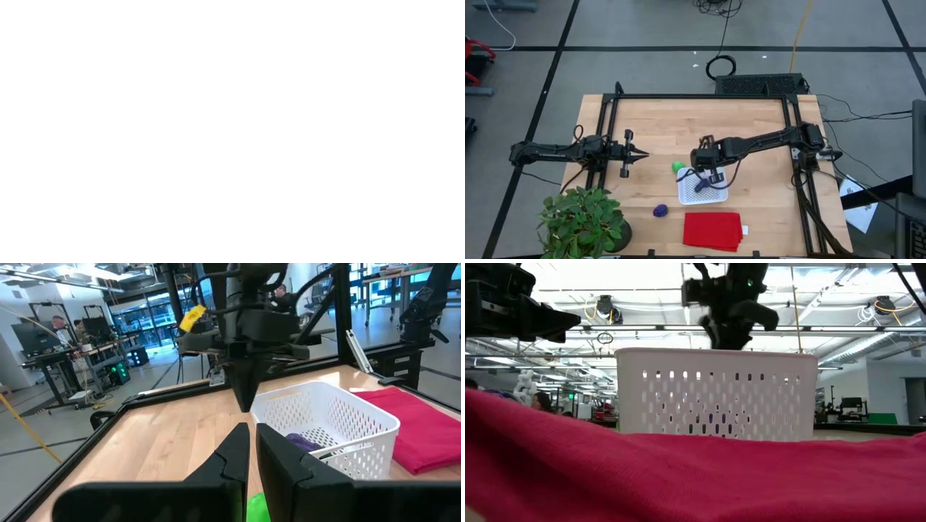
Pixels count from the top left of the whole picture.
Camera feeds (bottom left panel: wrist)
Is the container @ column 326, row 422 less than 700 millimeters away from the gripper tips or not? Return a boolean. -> True
